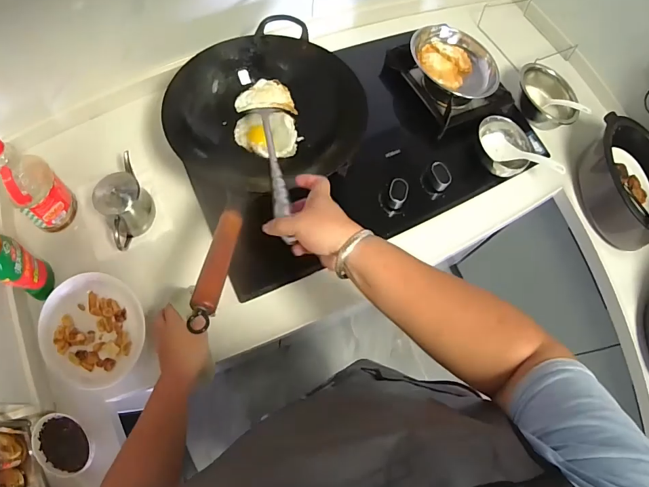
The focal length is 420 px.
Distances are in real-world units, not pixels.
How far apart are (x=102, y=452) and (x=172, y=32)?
0.805 metres

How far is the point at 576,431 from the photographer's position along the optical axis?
0.238 m

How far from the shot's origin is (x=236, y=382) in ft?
4.450

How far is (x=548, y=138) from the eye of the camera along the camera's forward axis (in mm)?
901

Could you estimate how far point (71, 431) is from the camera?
537mm

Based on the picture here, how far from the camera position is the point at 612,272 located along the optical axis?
80.4 cm

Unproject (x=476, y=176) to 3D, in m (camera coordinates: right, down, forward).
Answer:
(0.330, -0.136, 0.849)

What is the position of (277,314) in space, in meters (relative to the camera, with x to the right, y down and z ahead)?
(-0.078, 0.121, 0.701)

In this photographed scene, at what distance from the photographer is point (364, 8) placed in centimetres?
94.2

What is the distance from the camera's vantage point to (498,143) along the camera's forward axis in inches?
32.56

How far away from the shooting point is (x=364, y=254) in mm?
427

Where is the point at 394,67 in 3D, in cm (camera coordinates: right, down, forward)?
(17.6, -39.2, 88.7)

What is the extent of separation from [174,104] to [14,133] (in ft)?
1.433

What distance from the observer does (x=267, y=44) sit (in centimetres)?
71.9

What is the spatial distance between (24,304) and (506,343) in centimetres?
80.6
